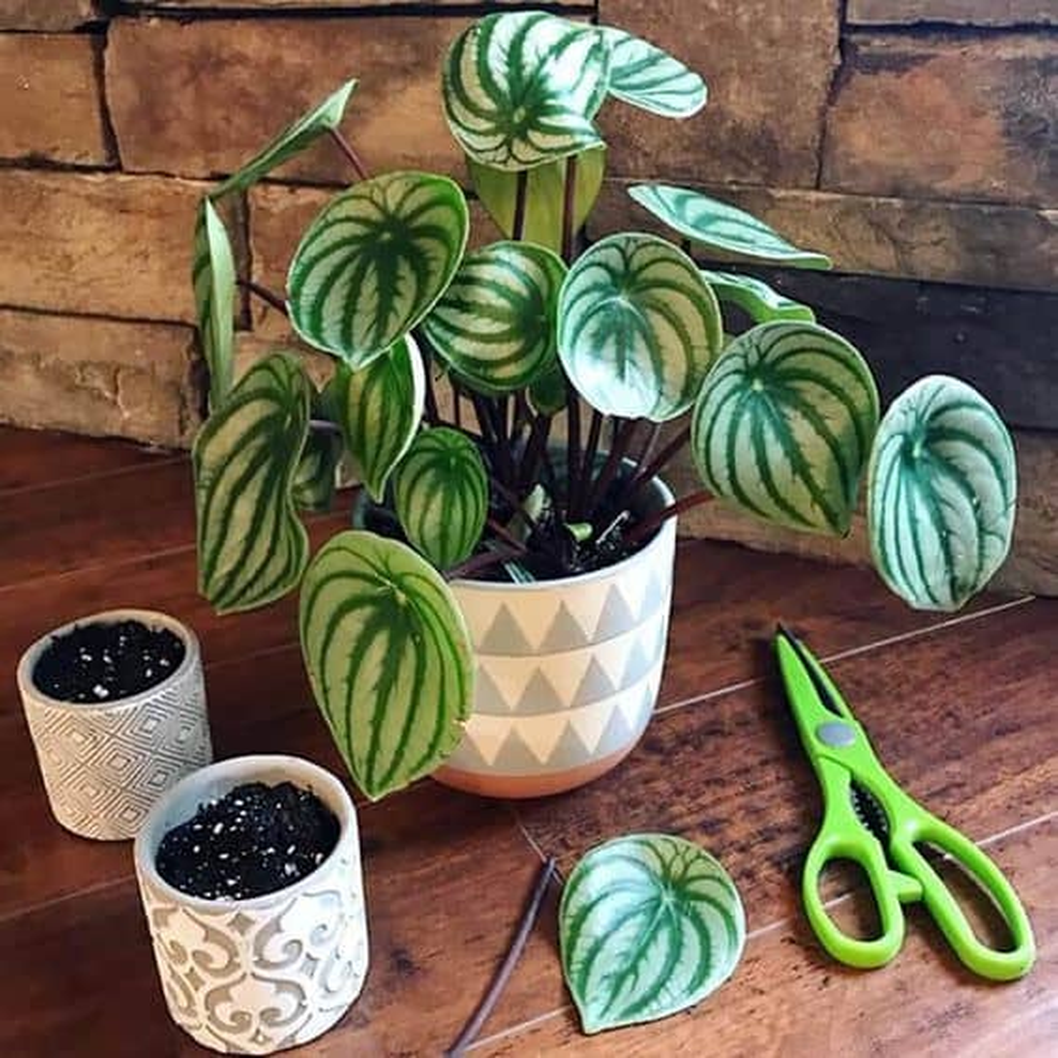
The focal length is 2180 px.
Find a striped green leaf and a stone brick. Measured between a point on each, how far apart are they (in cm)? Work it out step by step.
Striped green leaf: pixel (385, 659), depth ≈ 84.0 cm
Stone brick: pixel (276, 85), depth ≈ 118.7 cm
Gap across the image ≈ 30.4 cm
Depth gap = 118.7 - 84.0 = 34.7 cm
Total distance = √(gap across the image² + depth gap²) = √(30.4² + 34.7²) = 46.1 cm
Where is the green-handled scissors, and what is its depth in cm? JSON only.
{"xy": [884, 837], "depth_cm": 97.6}
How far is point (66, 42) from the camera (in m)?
1.22
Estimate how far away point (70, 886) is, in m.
0.97
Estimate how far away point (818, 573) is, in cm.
119.4
